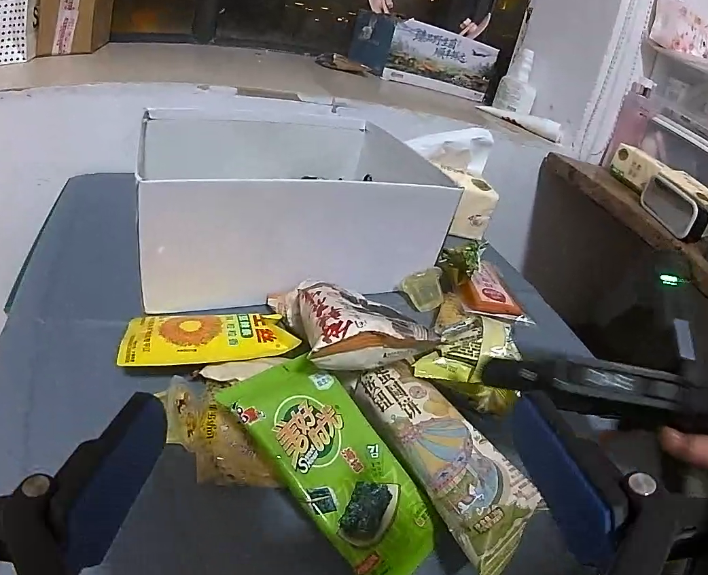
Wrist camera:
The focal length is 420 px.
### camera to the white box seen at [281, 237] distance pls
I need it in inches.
Roughly 12.8 in.

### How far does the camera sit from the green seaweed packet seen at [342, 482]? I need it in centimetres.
Maybe 20.6 cm.

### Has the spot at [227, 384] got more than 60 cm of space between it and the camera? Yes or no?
no

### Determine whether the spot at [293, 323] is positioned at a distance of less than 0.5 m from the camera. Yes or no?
yes

